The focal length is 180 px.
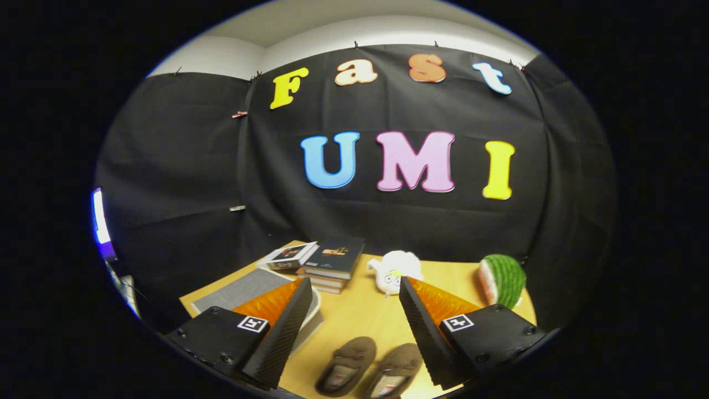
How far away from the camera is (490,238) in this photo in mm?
744

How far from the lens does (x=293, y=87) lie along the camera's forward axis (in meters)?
0.904

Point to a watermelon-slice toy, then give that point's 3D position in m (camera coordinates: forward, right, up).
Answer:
(502, 280), at (0.353, 0.402, -0.238)

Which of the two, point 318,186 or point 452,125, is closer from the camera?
point 452,125

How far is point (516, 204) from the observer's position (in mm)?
674

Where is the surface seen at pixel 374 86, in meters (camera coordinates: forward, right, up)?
(0.760, 0.076, 0.733)

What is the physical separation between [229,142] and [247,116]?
28.3 centimetres

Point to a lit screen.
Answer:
[100,221]

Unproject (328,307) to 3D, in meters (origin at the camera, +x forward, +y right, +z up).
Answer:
(0.479, -0.100, -0.362)

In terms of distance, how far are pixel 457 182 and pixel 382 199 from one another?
38.0 cm

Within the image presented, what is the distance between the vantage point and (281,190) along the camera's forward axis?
101.6 cm

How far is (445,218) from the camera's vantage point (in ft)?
2.636

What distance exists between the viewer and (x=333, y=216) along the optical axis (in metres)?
0.989

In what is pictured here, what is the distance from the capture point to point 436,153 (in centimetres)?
75.5

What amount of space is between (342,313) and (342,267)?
0.170 meters

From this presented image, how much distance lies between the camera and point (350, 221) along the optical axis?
0.959 m

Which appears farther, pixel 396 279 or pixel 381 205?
pixel 381 205

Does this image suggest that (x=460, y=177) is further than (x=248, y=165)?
No

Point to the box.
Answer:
(249, 288)

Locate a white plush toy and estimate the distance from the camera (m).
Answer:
(394, 272), 0.540 m

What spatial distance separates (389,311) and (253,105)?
167.2cm

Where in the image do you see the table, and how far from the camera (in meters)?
(360, 312), 0.454 meters
